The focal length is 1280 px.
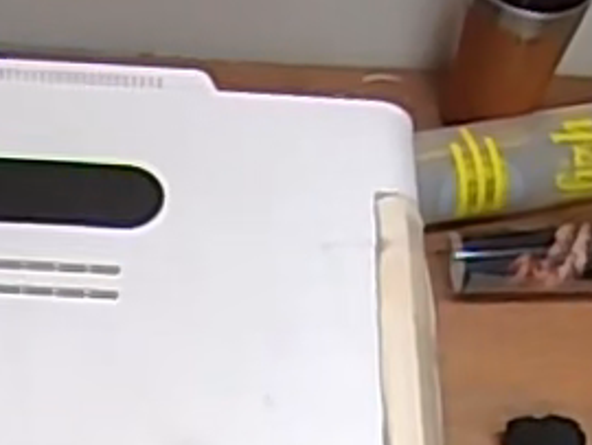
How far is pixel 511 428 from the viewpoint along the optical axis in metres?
0.82

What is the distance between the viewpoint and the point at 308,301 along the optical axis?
0.67 metres

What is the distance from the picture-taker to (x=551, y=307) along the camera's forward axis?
875 mm

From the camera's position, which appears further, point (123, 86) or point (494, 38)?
point (494, 38)

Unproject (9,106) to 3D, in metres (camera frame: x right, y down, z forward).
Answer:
(-0.161, -0.066, 0.715)

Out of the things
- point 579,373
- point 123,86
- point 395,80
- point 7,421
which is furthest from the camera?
point 395,80

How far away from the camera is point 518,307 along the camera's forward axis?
0.87 m

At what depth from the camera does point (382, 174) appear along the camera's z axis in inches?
28.40

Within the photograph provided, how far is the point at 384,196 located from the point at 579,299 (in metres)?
0.23

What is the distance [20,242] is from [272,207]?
13.7cm

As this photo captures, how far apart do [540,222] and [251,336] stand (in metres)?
0.34

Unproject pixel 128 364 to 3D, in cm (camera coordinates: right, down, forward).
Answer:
(-8.4, 7.1, 63.8)

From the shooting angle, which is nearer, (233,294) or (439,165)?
(233,294)

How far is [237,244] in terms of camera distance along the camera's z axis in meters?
0.68

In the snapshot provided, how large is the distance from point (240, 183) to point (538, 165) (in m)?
0.28

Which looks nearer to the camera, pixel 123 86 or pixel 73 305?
pixel 73 305

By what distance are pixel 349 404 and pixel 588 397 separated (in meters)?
0.28

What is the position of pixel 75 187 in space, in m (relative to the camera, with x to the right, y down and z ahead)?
(-0.120, -0.019, 0.694)

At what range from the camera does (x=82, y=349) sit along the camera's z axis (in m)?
0.64

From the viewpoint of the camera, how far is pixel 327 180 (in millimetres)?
710

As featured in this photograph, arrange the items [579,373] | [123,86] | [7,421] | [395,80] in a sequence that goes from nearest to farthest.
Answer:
1. [7,421]
2. [123,86]
3. [579,373]
4. [395,80]

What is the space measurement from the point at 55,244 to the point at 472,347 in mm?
313

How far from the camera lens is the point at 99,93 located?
730 mm
